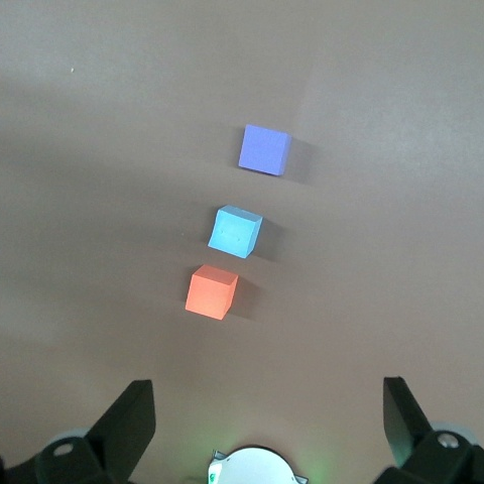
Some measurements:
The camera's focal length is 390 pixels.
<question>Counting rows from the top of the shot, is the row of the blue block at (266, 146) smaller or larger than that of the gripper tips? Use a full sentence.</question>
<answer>The row number is smaller for the blue block at (266, 146).</answer>
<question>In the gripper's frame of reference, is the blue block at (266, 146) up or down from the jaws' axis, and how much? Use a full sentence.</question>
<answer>The up/down offset of the blue block at (266, 146) from the tool axis, in the gripper's own frame, is 5.9 inches up.</answer>
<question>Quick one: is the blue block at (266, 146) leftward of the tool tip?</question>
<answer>yes</answer>
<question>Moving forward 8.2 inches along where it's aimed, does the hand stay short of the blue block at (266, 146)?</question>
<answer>yes</answer>
